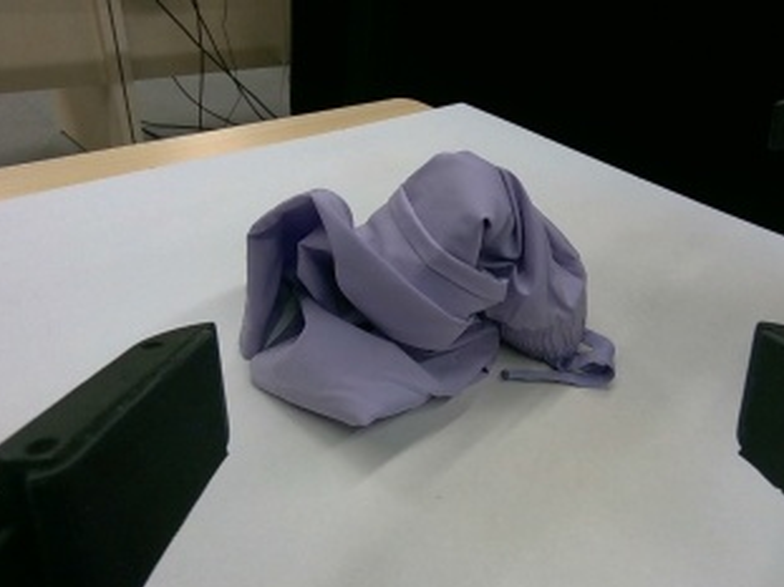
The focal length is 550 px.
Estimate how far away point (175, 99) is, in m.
1.809
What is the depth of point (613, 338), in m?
0.354
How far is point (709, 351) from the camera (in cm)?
35.6
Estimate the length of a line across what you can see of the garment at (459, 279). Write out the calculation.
Real size ≈ 17.9 cm
Edge pixels: (242, 320), (579, 257)
Size in pixels = √((579 - 242)² + (320 - 257)²) = 343 px
